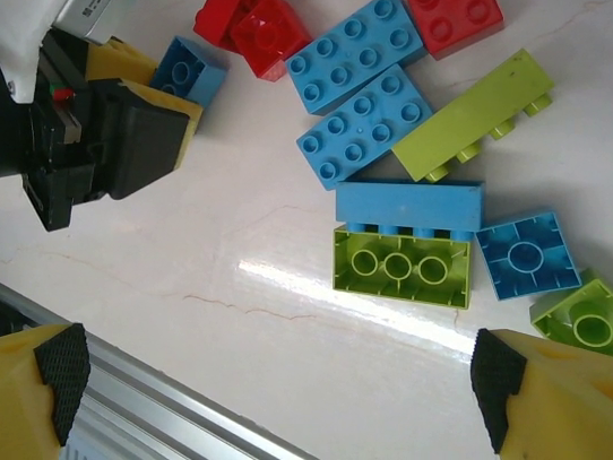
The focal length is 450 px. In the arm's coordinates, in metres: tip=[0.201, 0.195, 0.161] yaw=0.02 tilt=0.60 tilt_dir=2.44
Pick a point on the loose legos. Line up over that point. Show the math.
Loose legos: at (367, 138)
Going straight down, the gripper lands at: (405, 241)
Gap right in the image ≈ -0.020 m
Gap up in the image ≈ 0.047 m
Image right, in the arm's axes = (cos(yaw), sin(yaw)) = (cos(0.02), sin(0.02)) = (1.000, 0.020)
Image up, in the arm's axes = (-sin(yaw), cos(yaw)) = (-0.020, 1.000)
Move = gap right × image right + gap up × image up = -0.020 × (1.000, 0.020) + 0.047 × (-0.020, 1.000) = (-0.021, 0.047) m
New position = tip + move = (0.201, 0.195) + (-0.021, 0.047) = (0.180, 0.242) m
Length of the move = √((-0.021)² + 0.047²) = 0.051 m
Lined up already (within 0.02 m)? 0.051 ≥ 0.02, so no
